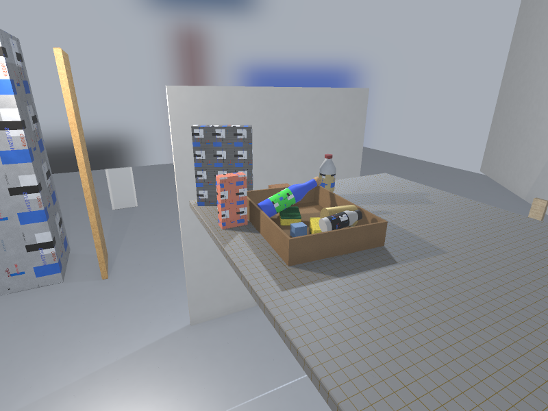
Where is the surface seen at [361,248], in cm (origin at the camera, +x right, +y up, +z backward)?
(23.9, -11.7, -86.2)

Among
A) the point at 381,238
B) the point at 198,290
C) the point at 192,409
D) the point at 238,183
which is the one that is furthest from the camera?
the point at 198,290

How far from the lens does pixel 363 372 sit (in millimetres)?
493

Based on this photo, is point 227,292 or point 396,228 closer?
point 396,228

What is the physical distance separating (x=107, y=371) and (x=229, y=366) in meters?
0.542

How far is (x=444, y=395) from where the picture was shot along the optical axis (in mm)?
457

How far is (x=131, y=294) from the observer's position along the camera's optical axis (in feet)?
6.294

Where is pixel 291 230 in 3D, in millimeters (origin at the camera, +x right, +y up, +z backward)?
(52, -74, -934)

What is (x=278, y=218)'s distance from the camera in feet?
3.510

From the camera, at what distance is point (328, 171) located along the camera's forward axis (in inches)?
47.79

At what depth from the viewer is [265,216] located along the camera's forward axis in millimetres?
898

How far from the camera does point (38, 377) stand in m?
1.367

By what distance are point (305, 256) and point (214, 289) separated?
1.005 meters

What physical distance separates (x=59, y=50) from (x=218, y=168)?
119.9 centimetres

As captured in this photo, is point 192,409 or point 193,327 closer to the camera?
point 192,409

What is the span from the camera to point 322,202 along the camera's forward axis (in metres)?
1.168

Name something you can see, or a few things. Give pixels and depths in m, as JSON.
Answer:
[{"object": "box", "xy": [231, 199], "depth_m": 0.969}, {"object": "block", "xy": [298, 229], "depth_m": 0.914}, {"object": "bottle", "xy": [287, 197], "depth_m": 1.038}]

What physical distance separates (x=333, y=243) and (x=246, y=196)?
12.71 inches
